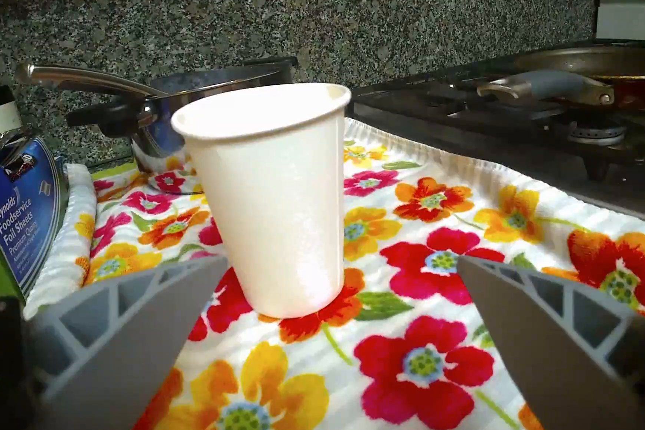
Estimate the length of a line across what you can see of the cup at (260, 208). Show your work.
Real span ~ 12.4 cm
Edge pixels: (260, 86), (260, 315)
Span in the image = 315 - 86 = 229 px
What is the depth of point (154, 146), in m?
0.34
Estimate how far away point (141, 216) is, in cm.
31.4
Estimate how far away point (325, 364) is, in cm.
15.3
